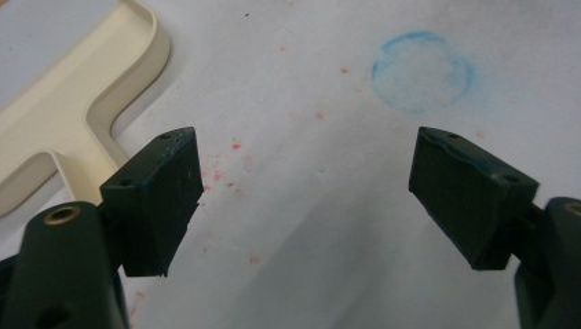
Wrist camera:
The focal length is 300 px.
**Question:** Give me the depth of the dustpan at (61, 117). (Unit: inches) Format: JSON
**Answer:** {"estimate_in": 8.0}

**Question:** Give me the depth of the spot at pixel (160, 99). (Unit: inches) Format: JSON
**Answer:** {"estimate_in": 7.3}

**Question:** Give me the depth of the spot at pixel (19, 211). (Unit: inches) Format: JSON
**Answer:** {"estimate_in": 7.0}

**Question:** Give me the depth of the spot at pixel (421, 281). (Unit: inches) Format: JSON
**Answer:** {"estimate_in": 4.3}

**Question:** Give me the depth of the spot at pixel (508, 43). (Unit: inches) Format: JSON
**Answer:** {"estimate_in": 5.5}

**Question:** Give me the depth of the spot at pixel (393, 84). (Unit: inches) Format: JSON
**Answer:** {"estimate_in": 5.8}

